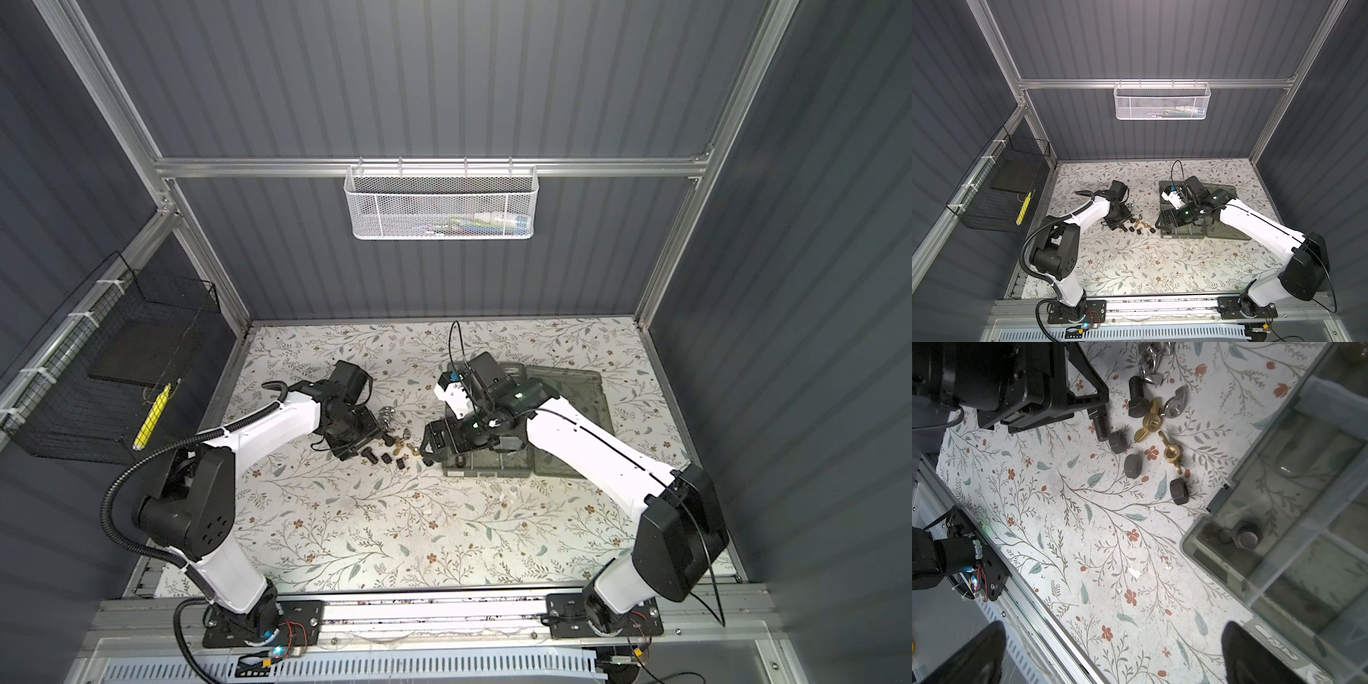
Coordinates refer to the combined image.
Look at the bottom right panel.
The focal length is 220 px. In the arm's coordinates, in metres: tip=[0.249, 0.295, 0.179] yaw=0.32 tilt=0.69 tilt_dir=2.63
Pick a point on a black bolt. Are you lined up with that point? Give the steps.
Black bolt: pixel (1244, 535)
Where the gripper would land if lowered straight down: (1186, 560)
Gap right in the picture ≈ 0.055 m
Gap up in the picture ≈ 0.031 m
Picture right, in the arm's axes = (cos(yaw), sin(yaw)) = (cos(0.32), sin(0.32)) = (0.949, 0.315)
Picture up, in the arm's axes = (-sin(yaw), cos(yaw)) = (-0.315, 0.949)
Move = gap right · picture right + gap up · picture up = 0.055 · (0.949, 0.315) + 0.031 · (-0.315, 0.949) = (0.042, 0.047) m
Goal = tip + move = (0.249, 0.295) + (0.042, 0.047) = (0.291, 0.342) m
Distance to move = √(0.042² + 0.047²) = 0.063 m
Lined up (within 0.02 m)? 0.063 ≥ 0.02, so no
